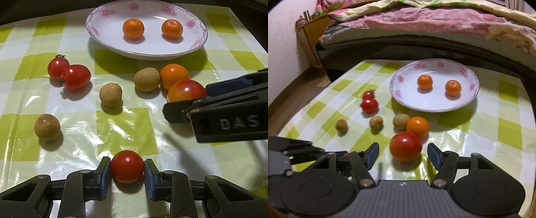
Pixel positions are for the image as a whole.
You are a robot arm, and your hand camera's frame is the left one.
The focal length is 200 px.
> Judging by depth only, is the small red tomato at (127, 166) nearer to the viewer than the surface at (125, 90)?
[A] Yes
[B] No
[A] Yes
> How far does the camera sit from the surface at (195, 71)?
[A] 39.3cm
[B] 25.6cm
[B] 25.6cm
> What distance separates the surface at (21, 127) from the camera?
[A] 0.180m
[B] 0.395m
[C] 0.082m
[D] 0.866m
[A] 0.180m
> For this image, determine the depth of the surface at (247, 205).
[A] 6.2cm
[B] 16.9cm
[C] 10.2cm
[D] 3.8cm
[A] 6.2cm
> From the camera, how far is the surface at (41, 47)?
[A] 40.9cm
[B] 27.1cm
[B] 27.1cm
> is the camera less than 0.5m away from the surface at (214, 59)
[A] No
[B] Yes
[B] Yes
